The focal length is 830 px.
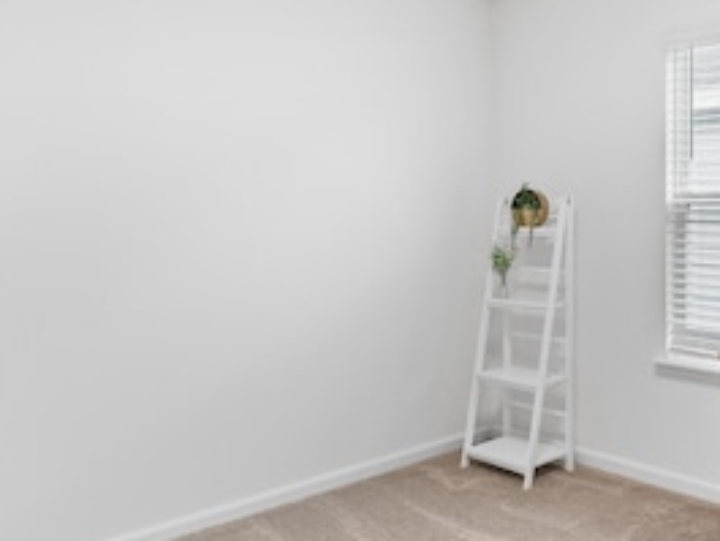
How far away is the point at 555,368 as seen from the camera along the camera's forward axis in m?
3.94

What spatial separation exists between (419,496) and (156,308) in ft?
4.47

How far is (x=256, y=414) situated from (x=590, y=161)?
188 cm

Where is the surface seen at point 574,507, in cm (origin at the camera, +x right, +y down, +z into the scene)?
(90, 98, 337)

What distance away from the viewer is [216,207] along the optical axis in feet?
10.9

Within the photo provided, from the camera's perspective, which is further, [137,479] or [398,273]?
[398,273]

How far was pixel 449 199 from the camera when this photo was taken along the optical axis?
412 centimetres

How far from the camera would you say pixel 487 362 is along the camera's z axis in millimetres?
4290

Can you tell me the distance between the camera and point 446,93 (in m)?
4.09

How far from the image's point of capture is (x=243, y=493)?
346 centimetres

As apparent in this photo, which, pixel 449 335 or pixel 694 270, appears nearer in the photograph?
pixel 694 270

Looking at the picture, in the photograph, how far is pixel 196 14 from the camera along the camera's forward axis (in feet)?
10.6

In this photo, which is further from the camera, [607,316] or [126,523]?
[607,316]

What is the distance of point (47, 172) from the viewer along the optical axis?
292 centimetres

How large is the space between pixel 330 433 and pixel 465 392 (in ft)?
2.83

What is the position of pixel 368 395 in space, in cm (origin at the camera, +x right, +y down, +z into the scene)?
(6, 57, 387)

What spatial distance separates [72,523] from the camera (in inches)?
120

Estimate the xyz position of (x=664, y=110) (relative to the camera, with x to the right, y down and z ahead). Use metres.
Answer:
(1.34, -0.70, 3.45)

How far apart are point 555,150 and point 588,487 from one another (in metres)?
1.59

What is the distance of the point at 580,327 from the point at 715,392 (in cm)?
74

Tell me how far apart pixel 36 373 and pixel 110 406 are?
29 centimetres
